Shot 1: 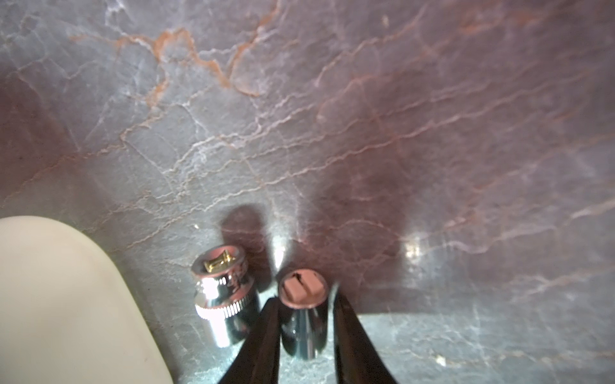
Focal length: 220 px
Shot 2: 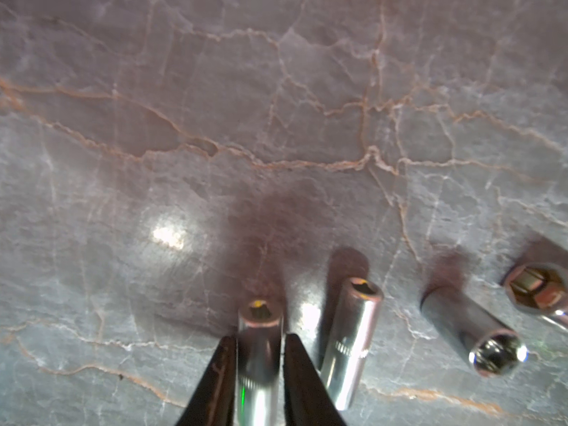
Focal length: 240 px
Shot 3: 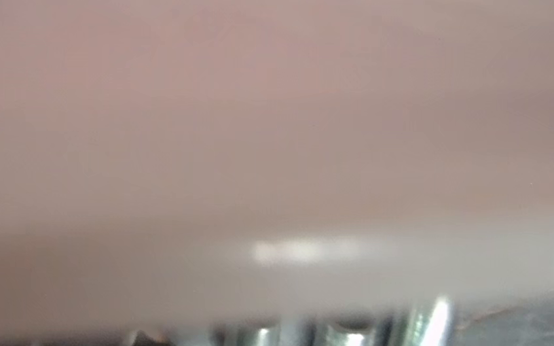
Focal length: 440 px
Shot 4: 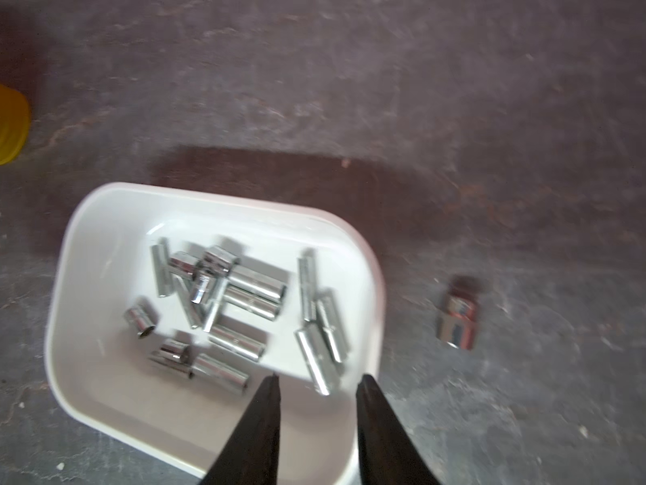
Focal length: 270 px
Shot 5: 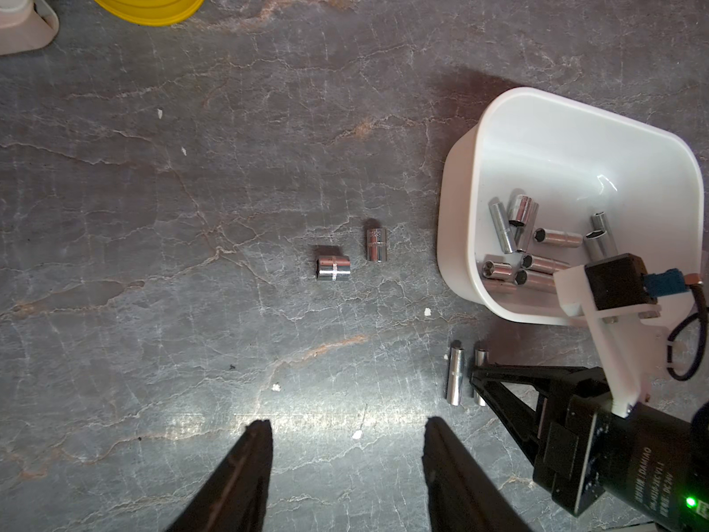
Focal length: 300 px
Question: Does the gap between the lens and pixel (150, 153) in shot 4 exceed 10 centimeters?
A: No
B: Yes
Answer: B

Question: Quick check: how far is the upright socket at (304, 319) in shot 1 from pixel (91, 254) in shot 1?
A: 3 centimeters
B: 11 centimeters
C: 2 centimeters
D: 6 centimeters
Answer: B

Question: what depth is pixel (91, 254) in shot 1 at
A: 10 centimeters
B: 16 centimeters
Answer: A

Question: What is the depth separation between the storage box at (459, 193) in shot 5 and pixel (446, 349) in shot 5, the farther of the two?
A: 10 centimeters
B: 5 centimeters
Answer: B

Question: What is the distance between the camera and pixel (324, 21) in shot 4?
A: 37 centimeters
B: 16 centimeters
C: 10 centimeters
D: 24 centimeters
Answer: D

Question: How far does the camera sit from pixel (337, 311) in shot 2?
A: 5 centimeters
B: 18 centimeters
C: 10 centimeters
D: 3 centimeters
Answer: C

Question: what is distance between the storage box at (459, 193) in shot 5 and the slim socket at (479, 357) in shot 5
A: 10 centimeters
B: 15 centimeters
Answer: B

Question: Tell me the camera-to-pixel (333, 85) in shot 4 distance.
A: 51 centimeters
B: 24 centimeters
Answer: B

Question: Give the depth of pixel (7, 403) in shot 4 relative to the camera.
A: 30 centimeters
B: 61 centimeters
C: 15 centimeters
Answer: A

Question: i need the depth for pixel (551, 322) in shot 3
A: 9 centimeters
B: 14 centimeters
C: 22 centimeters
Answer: B

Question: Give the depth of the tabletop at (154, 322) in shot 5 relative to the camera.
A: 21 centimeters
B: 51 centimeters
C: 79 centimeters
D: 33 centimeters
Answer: A

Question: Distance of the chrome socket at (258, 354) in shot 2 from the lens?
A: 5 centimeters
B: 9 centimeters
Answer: B

